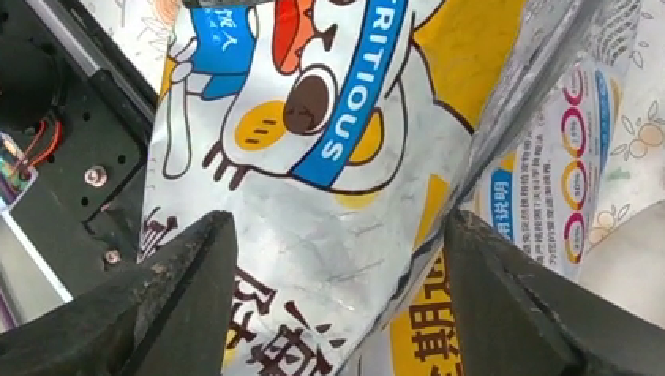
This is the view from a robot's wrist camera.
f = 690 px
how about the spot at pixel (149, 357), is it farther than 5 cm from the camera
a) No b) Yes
b) Yes
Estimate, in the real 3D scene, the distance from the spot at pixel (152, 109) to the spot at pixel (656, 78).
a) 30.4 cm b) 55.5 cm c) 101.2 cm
a) 30.4 cm
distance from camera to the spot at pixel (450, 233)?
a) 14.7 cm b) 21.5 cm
a) 14.7 cm
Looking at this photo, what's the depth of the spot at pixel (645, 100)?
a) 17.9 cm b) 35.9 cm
b) 35.9 cm
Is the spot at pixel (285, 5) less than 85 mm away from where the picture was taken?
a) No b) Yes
a) No
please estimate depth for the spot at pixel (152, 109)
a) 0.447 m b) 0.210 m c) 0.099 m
a) 0.447 m
